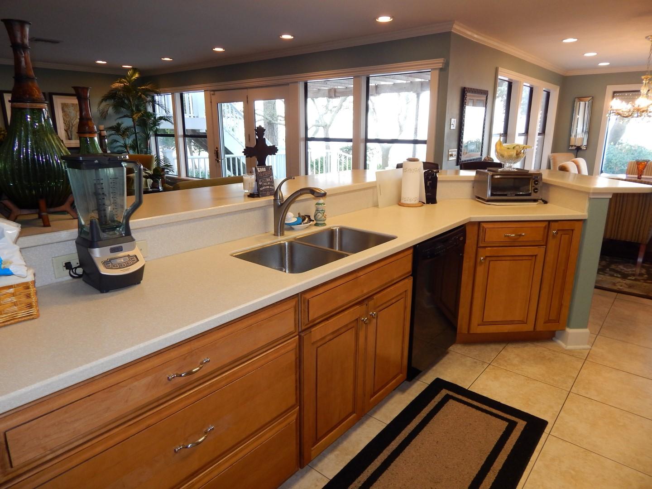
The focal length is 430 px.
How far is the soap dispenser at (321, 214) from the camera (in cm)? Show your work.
Endpoints: (320, 198), (320, 226)
Real span ~ 15.1 cm
Span in the image = 226 - 198 = 28 px
Distance = focal length * real span / span in the image = 430 * 15.1 / 28 = 231.9 cm
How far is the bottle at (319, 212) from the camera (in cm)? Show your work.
Endpoints: (320, 198), (320, 226)
Real span ~ 15.3 cm
Span in the image = 226 - 198 = 28 px
Distance = focal length * real span / span in the image = 430 * 15.3 / 28 = 235.0 cm
